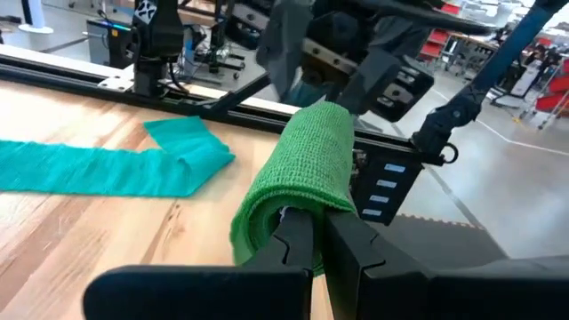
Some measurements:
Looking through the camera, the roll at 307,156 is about 11 centimeters away.
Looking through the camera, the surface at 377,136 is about 66 centimeters away.
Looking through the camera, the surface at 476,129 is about 359 centimeters away.
